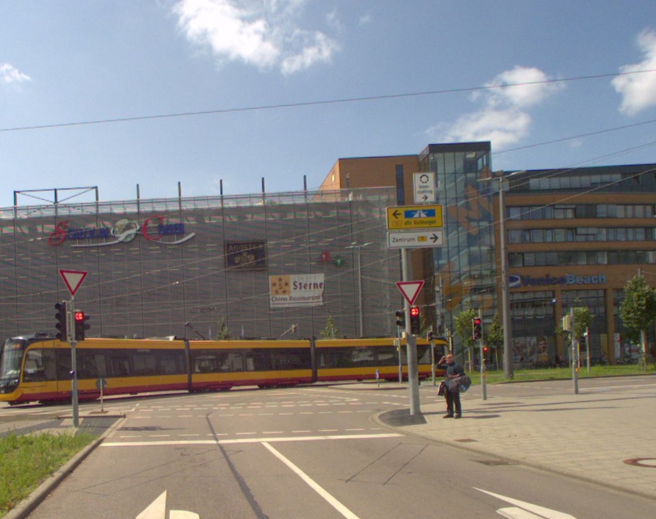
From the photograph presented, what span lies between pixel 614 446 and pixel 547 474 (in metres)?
2.35

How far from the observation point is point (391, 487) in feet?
23.9

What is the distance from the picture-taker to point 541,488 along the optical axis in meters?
7.48

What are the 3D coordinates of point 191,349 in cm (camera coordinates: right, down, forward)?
(-858, 542, 3483)

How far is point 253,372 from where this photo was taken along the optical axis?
3774 cm

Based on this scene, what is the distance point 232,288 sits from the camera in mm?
71506

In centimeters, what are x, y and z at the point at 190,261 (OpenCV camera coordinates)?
(-1755, -5, 7183)

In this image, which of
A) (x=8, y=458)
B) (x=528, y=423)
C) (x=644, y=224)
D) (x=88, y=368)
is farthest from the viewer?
(x=644, y=224)

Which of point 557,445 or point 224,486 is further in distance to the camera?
point 557,445

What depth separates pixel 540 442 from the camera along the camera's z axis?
1104 centimetres

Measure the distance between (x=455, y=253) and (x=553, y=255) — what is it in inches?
556

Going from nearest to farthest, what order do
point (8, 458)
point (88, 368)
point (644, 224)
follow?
point (8, 458) < point (88, 368) < point (644, 224)

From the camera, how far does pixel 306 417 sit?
1759 cm

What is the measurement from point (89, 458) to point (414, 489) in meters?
5.48

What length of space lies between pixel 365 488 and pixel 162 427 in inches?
340

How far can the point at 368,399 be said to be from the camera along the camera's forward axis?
25.5m

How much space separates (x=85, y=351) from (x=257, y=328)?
147 ft

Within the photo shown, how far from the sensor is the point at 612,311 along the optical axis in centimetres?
8956

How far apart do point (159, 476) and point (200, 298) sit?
2529 inches

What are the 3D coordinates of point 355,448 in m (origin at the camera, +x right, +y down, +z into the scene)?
(0.52, 3.50, 10.77)

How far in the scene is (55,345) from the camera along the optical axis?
82.0ft

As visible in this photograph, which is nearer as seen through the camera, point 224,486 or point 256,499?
point 256,499
